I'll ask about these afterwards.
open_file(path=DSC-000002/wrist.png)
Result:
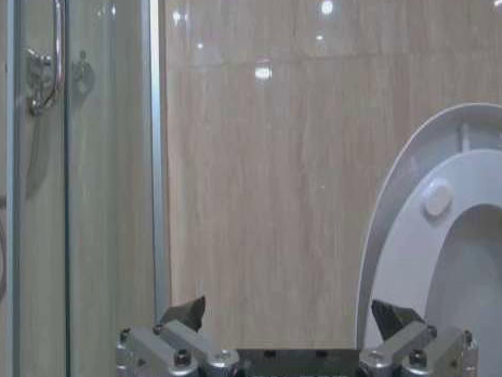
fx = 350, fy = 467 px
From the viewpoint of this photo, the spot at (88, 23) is 63.4 cm away.
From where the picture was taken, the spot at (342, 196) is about 90.1 cm away.
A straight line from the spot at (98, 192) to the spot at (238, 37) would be 51.0 cm long.
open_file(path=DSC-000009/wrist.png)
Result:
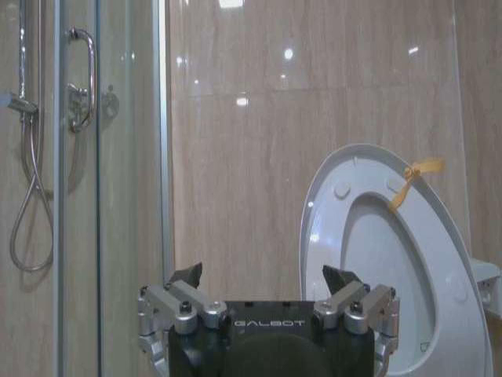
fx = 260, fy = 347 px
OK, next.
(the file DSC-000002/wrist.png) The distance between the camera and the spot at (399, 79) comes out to 91.7 cm.
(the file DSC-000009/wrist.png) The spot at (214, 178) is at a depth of 92.3 cm.
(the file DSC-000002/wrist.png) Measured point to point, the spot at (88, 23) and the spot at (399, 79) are 73.3 cm apart.
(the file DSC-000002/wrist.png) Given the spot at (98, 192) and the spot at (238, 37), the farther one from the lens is the spot at (238, 37).
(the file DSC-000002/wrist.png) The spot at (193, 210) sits 92.7 cm from the camera.
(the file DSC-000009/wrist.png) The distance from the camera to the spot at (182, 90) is 95.6 cm.
